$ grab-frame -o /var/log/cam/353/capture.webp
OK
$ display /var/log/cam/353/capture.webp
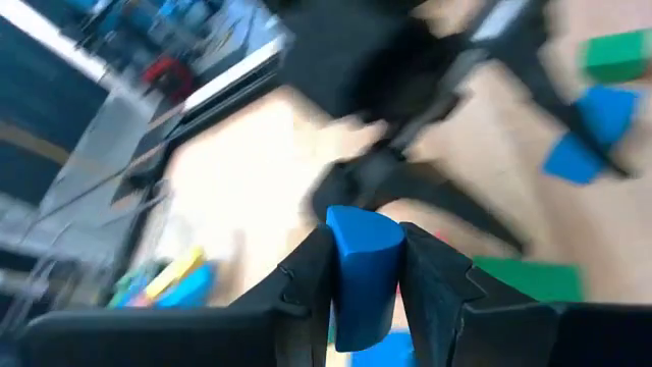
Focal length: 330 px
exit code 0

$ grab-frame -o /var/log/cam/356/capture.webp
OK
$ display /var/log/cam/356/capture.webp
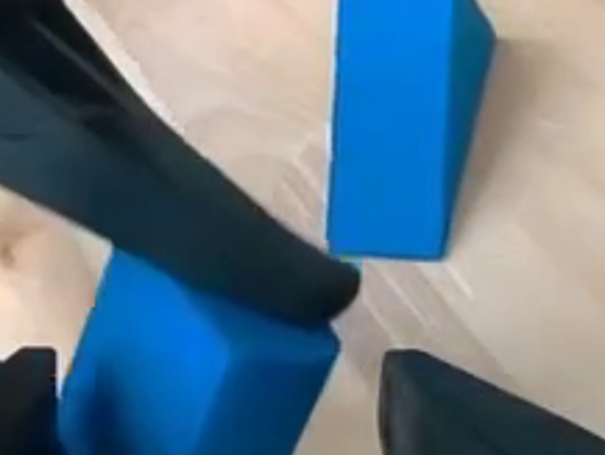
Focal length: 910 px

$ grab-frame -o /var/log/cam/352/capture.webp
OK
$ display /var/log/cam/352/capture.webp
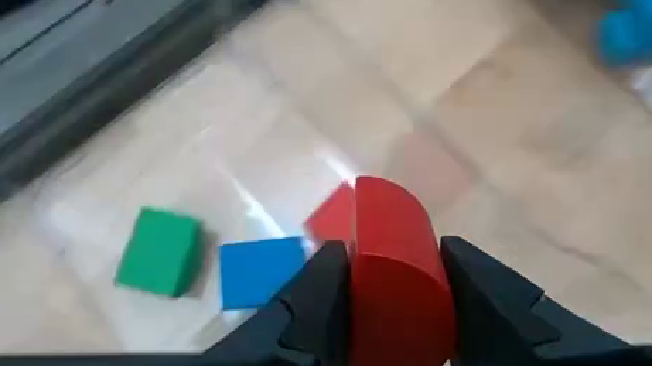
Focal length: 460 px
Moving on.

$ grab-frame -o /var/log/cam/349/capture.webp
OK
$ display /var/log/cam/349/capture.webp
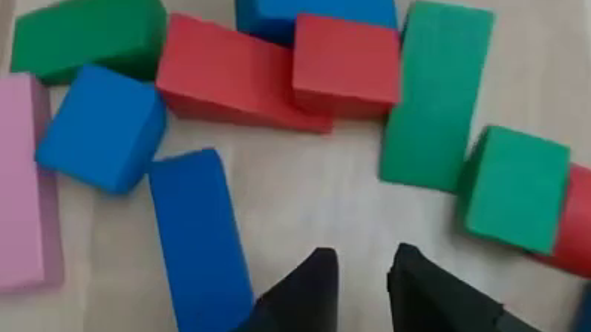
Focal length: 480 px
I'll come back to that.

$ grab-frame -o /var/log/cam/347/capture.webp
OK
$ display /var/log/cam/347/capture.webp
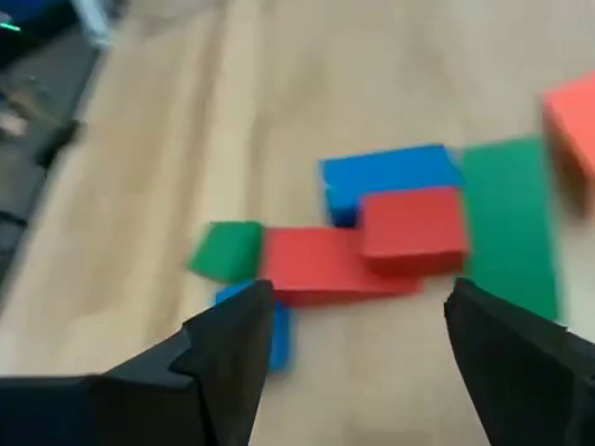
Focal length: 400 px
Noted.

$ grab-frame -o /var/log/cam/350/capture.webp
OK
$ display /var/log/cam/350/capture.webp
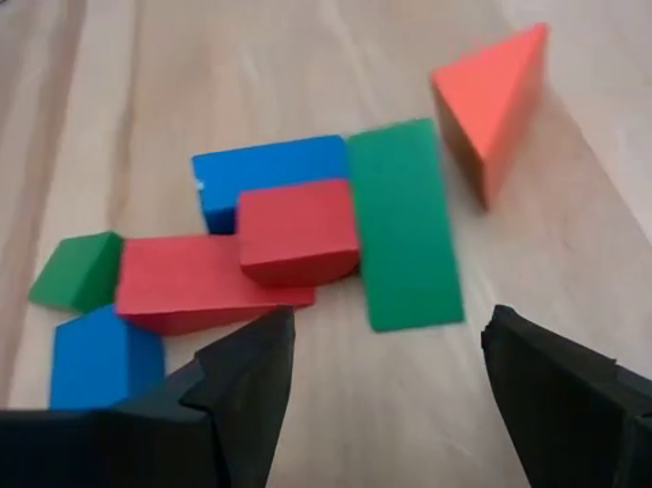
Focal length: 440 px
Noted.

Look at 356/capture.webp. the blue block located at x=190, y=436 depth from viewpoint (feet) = 0.3
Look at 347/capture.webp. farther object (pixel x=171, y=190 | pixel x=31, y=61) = pixel x=31, y=61
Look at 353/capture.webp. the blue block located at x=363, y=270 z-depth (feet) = 0.3
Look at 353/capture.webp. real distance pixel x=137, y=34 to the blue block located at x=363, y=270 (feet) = 14.7
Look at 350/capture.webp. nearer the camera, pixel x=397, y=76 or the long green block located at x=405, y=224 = long green block located at x=405, y=224
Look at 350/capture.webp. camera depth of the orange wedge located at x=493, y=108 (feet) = 0.4
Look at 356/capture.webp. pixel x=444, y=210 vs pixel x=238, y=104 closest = pixel x=444, y=210
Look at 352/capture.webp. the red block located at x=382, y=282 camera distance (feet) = 0.3
